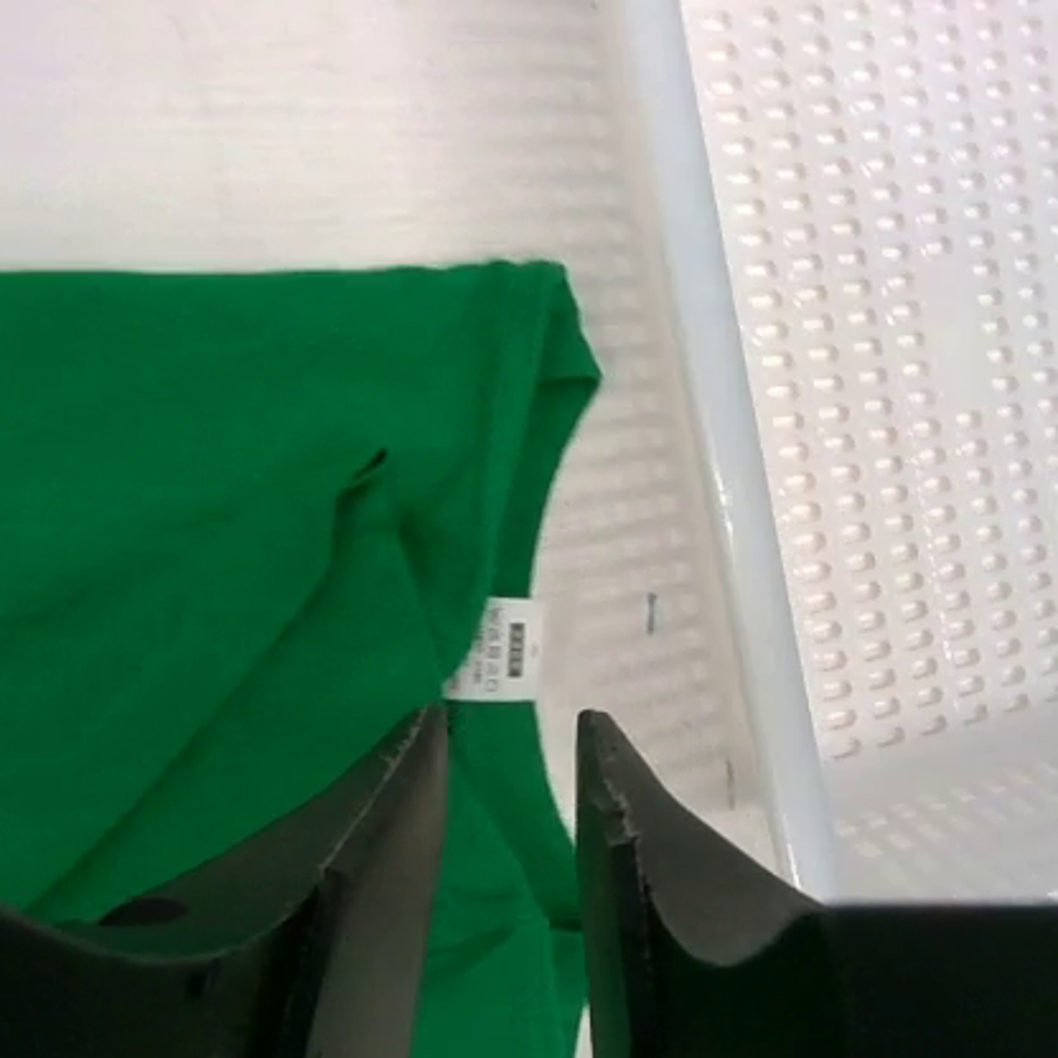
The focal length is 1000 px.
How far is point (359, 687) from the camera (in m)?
0.282
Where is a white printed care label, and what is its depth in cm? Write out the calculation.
Pixel: (502, 667)
Edges: (494, 598), (494, 700)
Size in the image = 700 − 598 = 102 px
True size ≈ 3.0 cm
Distance = focal length × true size / size in the image = 1000 × 3.0 / 102 = 29.4 cm
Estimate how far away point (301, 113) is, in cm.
27.9
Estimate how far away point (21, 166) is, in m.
0.263
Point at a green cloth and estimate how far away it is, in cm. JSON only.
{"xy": [105, 553], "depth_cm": 26.7}
